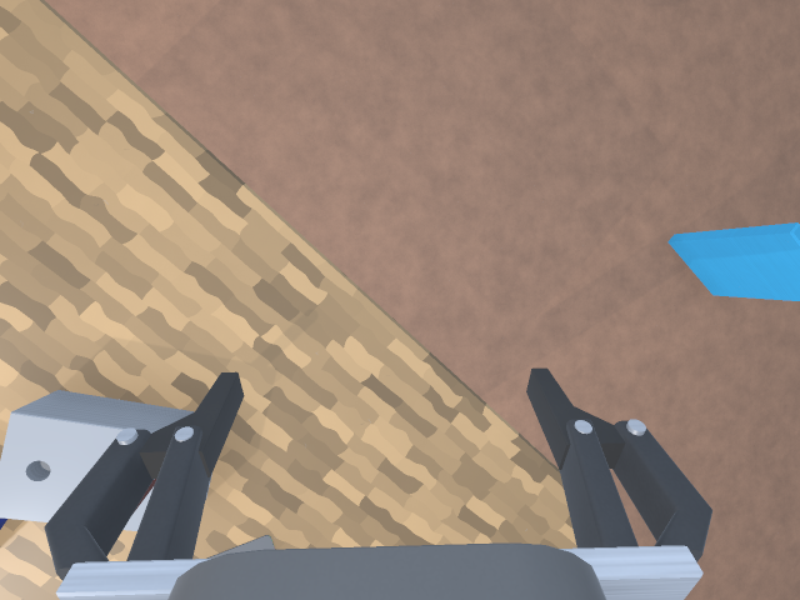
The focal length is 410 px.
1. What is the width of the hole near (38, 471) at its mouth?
Roughly 11 millimeters.
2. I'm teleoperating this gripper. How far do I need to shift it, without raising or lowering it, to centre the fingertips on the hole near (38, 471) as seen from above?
Roughly 176 millimeters.
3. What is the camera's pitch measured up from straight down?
Roughly 12 deg.
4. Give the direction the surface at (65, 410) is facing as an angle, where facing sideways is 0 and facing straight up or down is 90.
Roughly 0 deg.
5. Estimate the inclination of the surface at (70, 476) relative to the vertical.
Roughly 90 deg.
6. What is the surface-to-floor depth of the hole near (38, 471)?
Roughly 11 millimeters.
